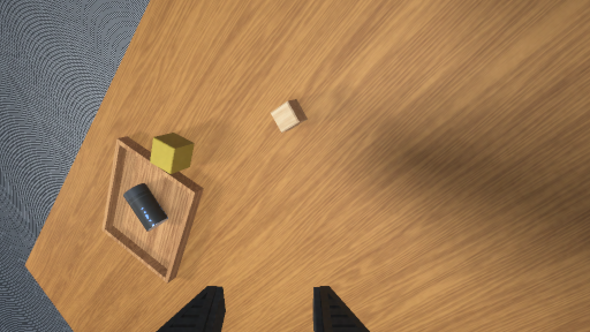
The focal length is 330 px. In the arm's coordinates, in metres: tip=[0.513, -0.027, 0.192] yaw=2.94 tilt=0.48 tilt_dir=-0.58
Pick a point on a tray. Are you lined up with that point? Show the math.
Tray: at (166, 196)
Spot straight below the gripper: (380, 163)
Offset right in the picture ~ -0.296 m
Offset up in the picture ~ -0.088 m
Picture right, in the arm's axes = (cos(yaw), sin(yaw)) = (cos(2.94), sin(2.94)) = (-0.980, 0.200)
Picture up, in the arm's axes = (-sin(yaw), cos(yaw)) = (-0.200, -0.980)
Move = offset right * picture right + offset up * picture up = -0.296 * (-0.980, 0.200) + (-0.088) * (-0.200, -0.980) = (0.308, 0.027) m
New position = tip + move = (0.513, -0.027) + (0.308, 0.027) = (0.821, 0.000) m
Distance to move = sqrt(0.308**2 + 0.027**2) = 0.309 m
Lined up (within 0.02 m)? 0.309 >= 0.02, so no
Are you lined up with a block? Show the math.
Block: at (288, 115)
Spot straight below the gripper: (380, 163)
Offset right in the picture ~ -0.092 m
Offset up in the picture ~ 0.045 m
Picture right, in the arm's axes = (cos(yaw), sin(yaw)) = (cos(2.94), sin(2.94)) = (-0.980, 0.200)
Picture up, in the arm's axes = (-sin(yaw), cos(yaw)) = (-0.200, -0.980)
Move = offset right * picture right + offset up * picture up = -0.092 * (-0.980, 0.200) + 0.045 * (-0.200, -0.980) = (0.081, -0.062) m
New position = tip + move = (0.513, -0.027) + (0.081, -0.062) = (0.594, -0.089) m
Distance to move = sqrt(0.081**2 + (-0.062)**2) = 0.102 m
Lined up (within 0.02 m)? 0.102 >= 0.02, so no
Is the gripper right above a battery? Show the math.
Battery: at (145, 206)
Spot straight below the gripper: (380, 163)
Offset right in the picture ~ -0.308 m
Offset up in the picture ~ -0.096 m
Picture right, in the arm's axes = (cos(yaw), sin(yaw)) = (cos(2.94), sin(2.94)) = (-0.980, 0.200)
Picture up, in the arm's axes = (-sin(yaw), cos(yaw)) = (-0.200, -0.980)
Move = offset right * picture right + offset up * picture up = -0.308 * (-0.980, 0.200) + (-0.096) * (-0.200, -0.980) = (0.321, 0.032) m
New position = tip + move = (0.513, -0.027) + (0.321, 0.032) = (0.834, 0.005) m
Distance to move = sqrt(0.321**2 + 0.032**2) = 0.323 m
Lined up (within 0.02 m)? 0.323 >= 0.02, so no
